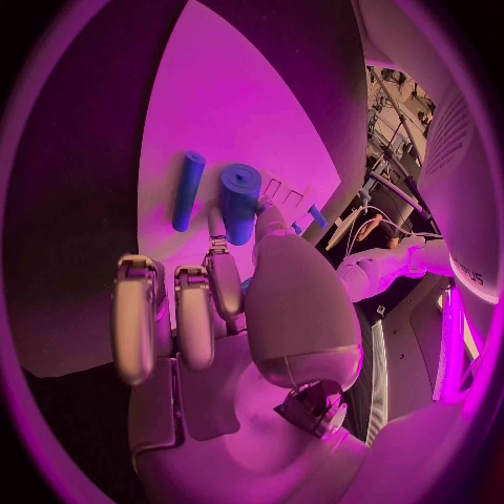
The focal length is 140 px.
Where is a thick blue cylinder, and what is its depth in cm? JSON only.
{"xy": [193, 165], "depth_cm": 7.6}
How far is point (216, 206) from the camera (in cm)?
12.8
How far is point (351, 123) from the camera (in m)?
0.159
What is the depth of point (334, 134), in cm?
15.8
